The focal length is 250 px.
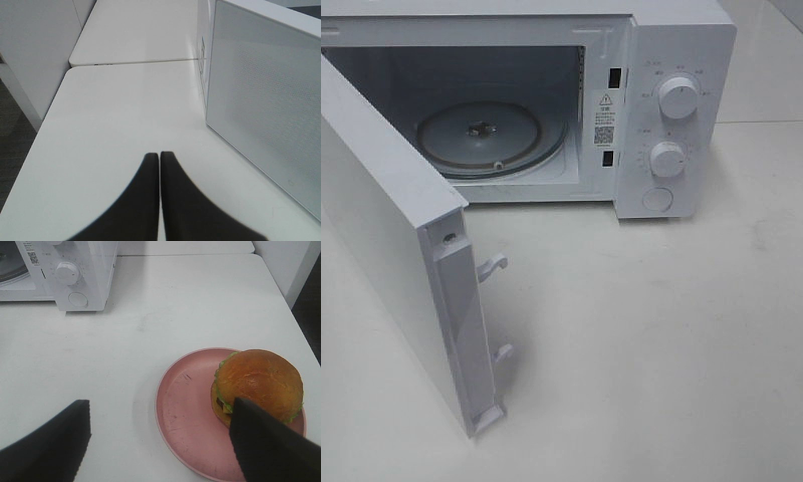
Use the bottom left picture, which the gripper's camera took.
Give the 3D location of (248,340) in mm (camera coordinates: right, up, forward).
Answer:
(167, 21, 478)

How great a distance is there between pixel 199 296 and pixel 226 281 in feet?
0.299

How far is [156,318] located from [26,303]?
0.966ft

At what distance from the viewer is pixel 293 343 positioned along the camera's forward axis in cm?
47.2

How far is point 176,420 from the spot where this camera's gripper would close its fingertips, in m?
0.260

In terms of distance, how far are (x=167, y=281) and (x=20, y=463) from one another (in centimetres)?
57.9

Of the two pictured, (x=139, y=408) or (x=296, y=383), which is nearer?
(x=296, y=383)

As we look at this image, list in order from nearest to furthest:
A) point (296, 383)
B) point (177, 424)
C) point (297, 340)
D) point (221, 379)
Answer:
point (296, 383) < point (221, 379) < point (177, 424) < point (297, 340)

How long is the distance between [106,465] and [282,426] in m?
0.298

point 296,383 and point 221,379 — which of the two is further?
point 221,379

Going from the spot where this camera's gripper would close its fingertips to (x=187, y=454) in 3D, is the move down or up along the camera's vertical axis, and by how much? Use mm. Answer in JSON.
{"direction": "down", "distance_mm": 107}

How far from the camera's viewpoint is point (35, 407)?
39.3 centimetres

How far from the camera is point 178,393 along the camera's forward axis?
39.6 centimetres

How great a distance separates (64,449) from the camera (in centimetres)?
9.1

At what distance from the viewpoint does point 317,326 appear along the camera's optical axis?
57.2 centimetres

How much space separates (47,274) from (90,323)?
11.7cm

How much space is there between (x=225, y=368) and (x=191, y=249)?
481 millimetres

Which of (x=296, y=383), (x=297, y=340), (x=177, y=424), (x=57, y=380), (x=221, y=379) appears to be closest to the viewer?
(x=296, y=383)

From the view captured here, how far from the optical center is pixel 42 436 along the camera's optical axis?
0.273 feet

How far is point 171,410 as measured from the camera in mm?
379

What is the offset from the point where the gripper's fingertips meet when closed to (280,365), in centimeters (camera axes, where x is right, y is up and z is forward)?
(14.4, 1.5, 18.4)

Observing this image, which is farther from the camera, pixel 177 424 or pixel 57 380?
pixel 57 380

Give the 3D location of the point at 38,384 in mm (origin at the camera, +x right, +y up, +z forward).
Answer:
(-203, -55, 421)

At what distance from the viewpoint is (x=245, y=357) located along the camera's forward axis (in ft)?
1.053

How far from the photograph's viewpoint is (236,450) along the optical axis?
0.376ft

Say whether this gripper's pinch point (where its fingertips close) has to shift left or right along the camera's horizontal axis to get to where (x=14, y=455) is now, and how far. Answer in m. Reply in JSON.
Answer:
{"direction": "left", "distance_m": 0.042}

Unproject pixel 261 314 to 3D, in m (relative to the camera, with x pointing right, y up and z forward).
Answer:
(0.210, 0.078, 0.526)
